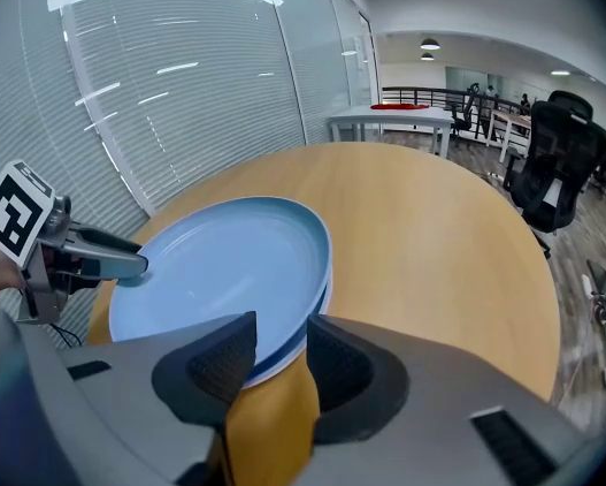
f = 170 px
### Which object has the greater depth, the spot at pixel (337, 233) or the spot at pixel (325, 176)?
The spot at pixel (325, 176) sits farther back.

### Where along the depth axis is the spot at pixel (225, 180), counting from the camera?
The spot at pixel (225, 180) sits about 23.2 inches away.

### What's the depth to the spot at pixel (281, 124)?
I'd estimate 38.5 inches.

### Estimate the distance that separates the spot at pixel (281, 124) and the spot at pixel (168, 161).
About 29.6 inches.

